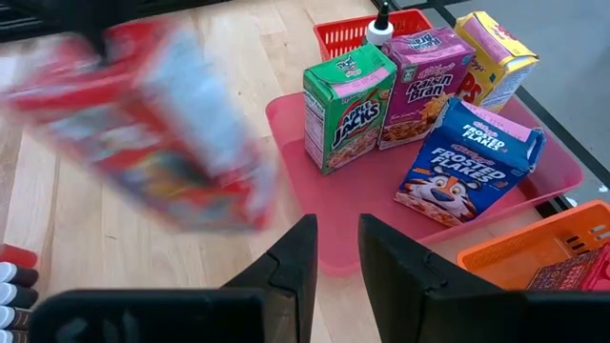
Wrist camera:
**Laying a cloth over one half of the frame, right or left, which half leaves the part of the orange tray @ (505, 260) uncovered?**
Left.

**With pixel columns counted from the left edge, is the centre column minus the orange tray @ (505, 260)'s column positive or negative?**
Negative.

